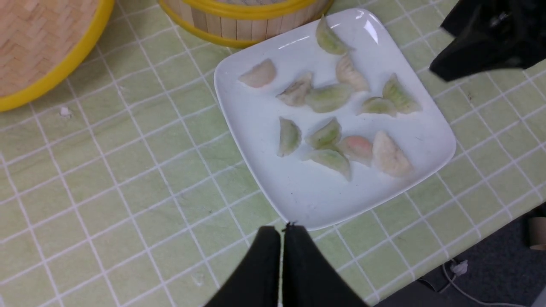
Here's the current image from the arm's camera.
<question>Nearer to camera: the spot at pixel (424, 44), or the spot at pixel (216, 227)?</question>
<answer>The spot at pixel (216, 227) is nearer the lens.</answer>
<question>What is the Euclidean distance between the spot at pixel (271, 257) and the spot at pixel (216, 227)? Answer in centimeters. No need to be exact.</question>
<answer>~34 cm</answer>
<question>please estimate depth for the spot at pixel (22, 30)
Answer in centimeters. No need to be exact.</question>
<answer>Somewhere near 45 cm.</answer>
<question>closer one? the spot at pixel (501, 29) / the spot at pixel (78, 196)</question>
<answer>The spot at pixel (501, 29) is nearer.</answer>
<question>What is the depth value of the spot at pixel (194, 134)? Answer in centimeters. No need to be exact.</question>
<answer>I'd say 45 cm.</answer>
